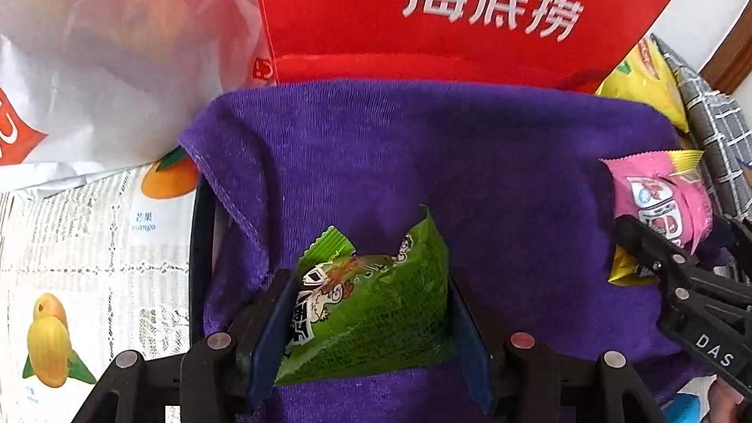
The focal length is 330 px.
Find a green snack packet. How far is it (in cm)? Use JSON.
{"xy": [370, 303], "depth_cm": 9.3}
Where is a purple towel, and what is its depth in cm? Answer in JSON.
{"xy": [429, 153], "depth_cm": 18.4}
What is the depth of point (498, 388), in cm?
6.1
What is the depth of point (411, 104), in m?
0.174
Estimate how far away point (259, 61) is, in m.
0.201
